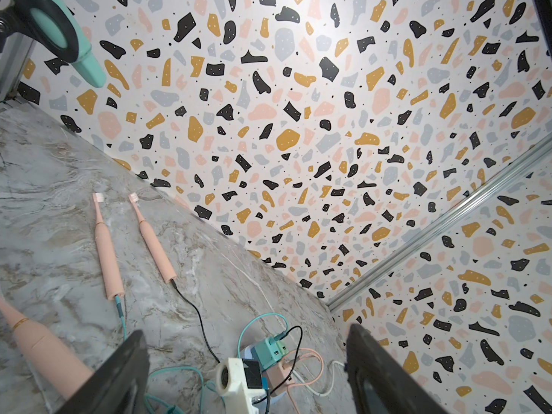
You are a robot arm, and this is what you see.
the toothbrush near (161, 259) offset from gripper (L/R): left: 163 mm
